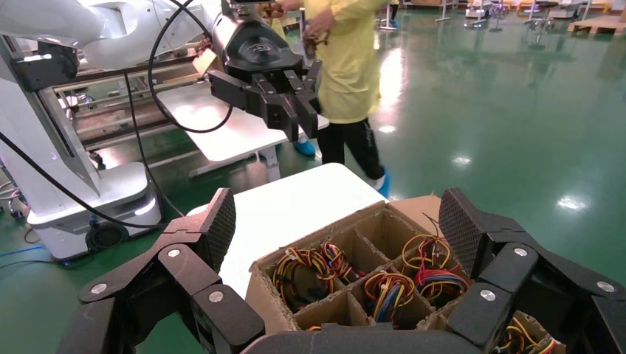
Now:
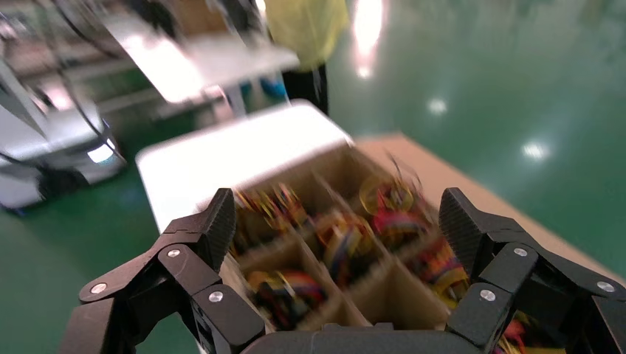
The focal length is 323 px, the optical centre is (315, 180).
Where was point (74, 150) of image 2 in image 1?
[121, 204]
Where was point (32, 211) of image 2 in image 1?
[77, 262]
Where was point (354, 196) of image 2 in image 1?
[395, 255]
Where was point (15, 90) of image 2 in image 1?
[79, 151]
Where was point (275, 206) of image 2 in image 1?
[323, 259]
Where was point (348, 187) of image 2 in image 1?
[388, 247]
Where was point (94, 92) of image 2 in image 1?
[139, 152]
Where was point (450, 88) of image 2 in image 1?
[475, 144]
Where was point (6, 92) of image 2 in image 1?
[71, 153]
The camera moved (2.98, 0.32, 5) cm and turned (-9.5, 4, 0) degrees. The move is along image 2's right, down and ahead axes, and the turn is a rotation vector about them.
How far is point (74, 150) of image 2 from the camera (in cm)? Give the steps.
In image 1: (121, 204)
Lens distortion: small
Corrected for the turn = (121, 204) rotated by (9.5, -4, 0) degrees = (89, 150)
Shift in x = 89 - 74 = 15 px
Pixels from centre = 89 - 315 = -226 px
Depth = (focal length * move right - pixels from centre * move ahead) / shift = (323 * 2.98 - (-226) * 5) / 15 = (962.54 - (-1130)) / 15 = 2092.54 / 15 = 139.5 cm
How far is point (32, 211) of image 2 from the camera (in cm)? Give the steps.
In image 1: (77, 262)
Lens distortion: small
Corrected for the turn = (77, 262) rotated by (9.5, -4, 0) degrees = (48, 210)
Shift in x = 48 - 32 = 16 px
Pixels from centre = 48 - 315 = -267 px
Depth = (focal length * move right - pixels from centre * move ahead) / shift = (323 * 2.98 - (-267) * 5) / 16 = (962.54 - (-1335)) / 16 = 2297.54 / 16 = 143.6 cm
